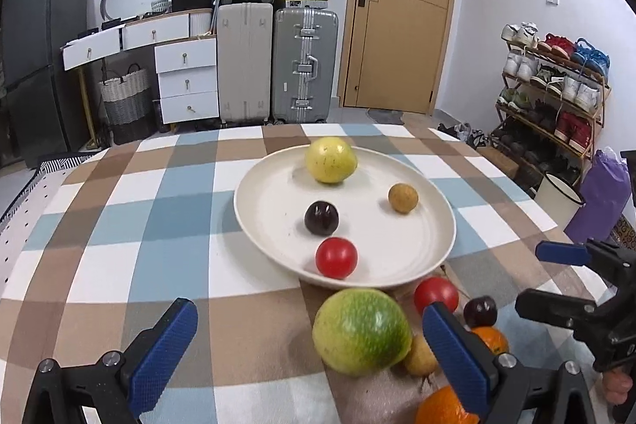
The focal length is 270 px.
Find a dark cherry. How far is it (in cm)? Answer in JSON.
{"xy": [322, 216], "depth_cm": 21.1}
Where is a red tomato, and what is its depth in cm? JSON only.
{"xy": [337, 255], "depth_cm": 17.4}
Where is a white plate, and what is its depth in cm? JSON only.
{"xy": [398, 247], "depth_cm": 22.0}
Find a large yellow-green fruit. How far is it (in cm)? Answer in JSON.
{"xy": [361, 333], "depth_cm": 11.7}
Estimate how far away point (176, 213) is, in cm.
23.7
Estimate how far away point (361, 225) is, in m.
0.238
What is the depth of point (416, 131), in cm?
45.6
